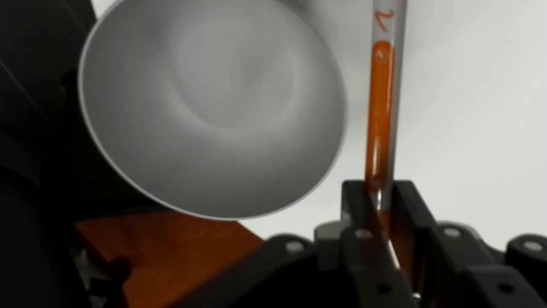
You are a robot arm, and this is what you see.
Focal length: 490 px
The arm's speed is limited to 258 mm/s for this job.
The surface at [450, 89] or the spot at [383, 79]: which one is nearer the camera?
The spot at [383, 79].
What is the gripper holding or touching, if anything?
It is holding a slim, clear tube with something orange inside.
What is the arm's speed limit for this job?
The arm's speed limit is 258 mm/s.
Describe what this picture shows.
A black gripper holds a slim clear tube with orange contents and a red mark near its top, beside an empty grey bowl on a white surface.
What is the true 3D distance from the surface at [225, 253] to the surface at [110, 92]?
1.204 metres.
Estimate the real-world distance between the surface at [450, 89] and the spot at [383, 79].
0.229 metres.
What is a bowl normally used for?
Holding food or other items
